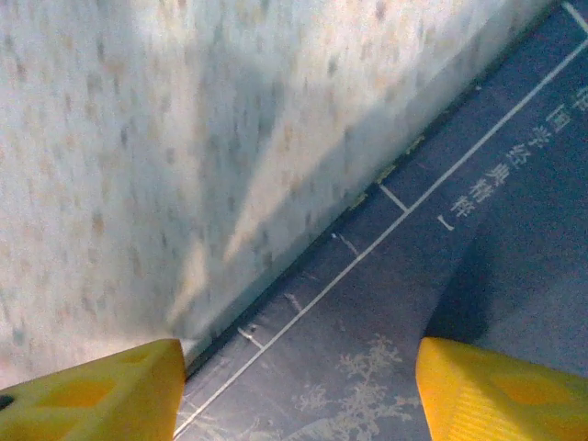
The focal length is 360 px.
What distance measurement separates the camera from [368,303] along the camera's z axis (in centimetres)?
9.3

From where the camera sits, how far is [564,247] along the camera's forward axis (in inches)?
3.44

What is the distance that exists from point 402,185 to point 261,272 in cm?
4.2

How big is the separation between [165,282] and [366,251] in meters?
0.053

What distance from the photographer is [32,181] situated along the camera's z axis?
0.088m

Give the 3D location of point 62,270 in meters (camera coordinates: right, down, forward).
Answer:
(-0.062, 0.012, 0.095)

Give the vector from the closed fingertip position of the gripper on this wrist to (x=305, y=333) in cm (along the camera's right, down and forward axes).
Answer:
(0.1, -0.5, 0.2)

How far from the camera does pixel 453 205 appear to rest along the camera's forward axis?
85mm

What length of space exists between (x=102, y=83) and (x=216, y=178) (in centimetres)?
3.3

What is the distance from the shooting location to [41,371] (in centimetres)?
10.5

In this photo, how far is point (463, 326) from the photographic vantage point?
9.3 centimetres

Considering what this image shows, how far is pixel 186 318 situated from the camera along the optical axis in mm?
99

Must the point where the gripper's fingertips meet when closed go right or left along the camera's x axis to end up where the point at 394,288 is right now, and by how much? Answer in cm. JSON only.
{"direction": "right", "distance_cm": 2.4}

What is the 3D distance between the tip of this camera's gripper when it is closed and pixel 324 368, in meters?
0.010

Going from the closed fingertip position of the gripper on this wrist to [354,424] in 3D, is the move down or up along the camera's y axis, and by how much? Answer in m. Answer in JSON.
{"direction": "down", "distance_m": 0.023}

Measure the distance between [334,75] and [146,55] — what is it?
43mm

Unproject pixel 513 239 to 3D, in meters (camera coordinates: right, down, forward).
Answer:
(0.053, 0.004, 0.087)

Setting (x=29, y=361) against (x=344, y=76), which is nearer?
(x=344, y=76)

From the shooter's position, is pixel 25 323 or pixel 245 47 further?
pixel 25 323

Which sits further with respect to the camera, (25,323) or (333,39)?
(25,323)

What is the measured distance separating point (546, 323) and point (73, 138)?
12.8cm

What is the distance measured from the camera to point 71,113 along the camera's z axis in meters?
0.084

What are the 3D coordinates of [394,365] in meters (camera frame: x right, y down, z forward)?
(0.027, 0.038, 0.097)

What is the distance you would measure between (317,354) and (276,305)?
18 mm

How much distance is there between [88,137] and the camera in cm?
8.5
